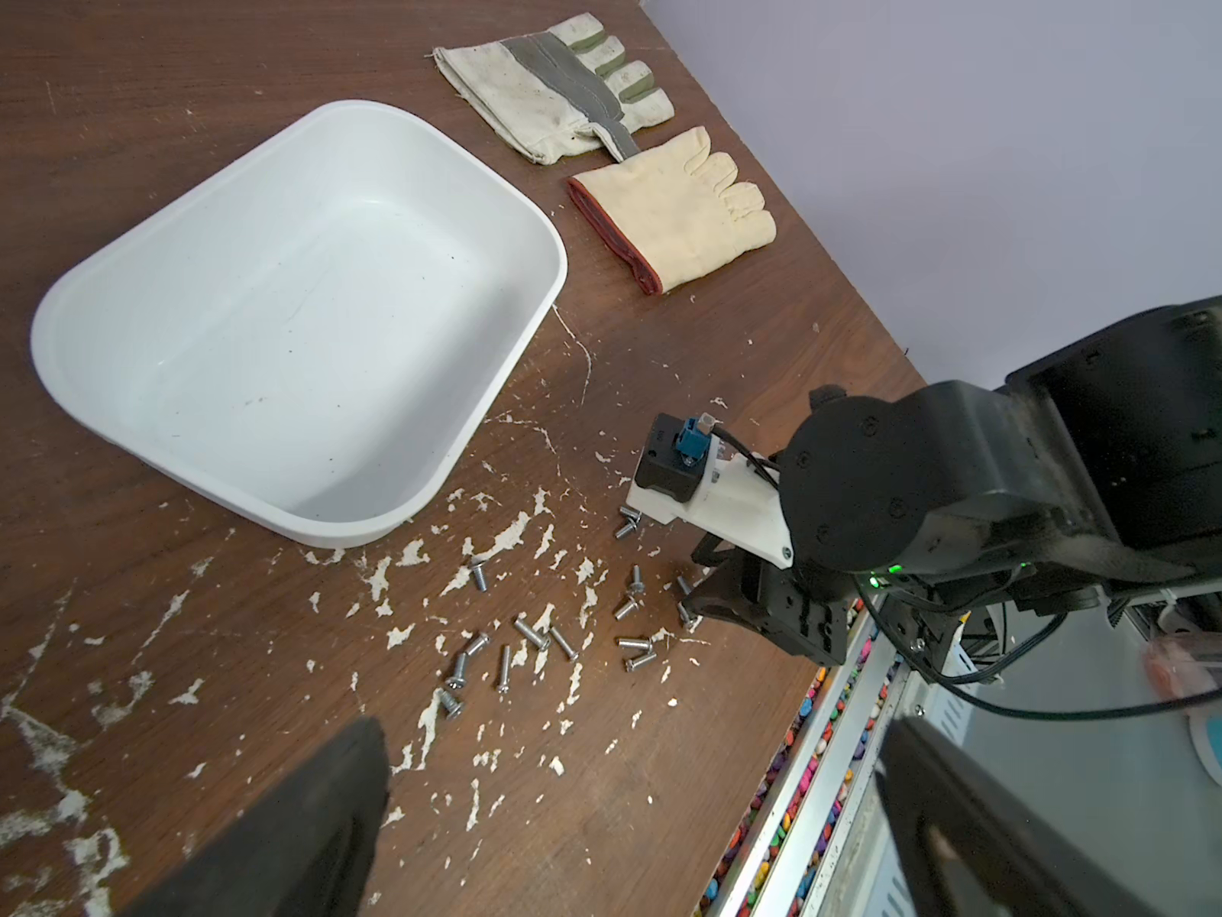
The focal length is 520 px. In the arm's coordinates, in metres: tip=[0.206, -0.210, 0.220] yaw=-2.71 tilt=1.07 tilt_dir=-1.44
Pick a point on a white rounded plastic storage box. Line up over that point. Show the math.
White rounded plastic storage box: at (288, 341)
Spot straight below the gripper: (432, 759)
Gap right in the image: about -0.117 m
Gap up in the image: about 0.194 m
Image right, in the arm's axes = (cos(yaw), sin(yaw)) = (cos(-2.71), sin(-2.71)) = (-0.908, -0.418)
Image up, in the arm's axes = (-sin(yaw), cos(yaw)) = (0.418, -0.908)
Move = gap right * image right + gap up * image up = -0.117 * (-0.908, -0.418) + 0.194 * (0.418, -0.908) = (0.187, -0.127) m
New position = tip + move = (0.206, -0.210) + (0.187, -0.127) = (0.393, -0.337) m
Length of the move = sqrt(0.187^2 + (-0.127)^2) = 0.226 m
Lined up already (within 0.02 m)? 0.226 >= 0.02, so no
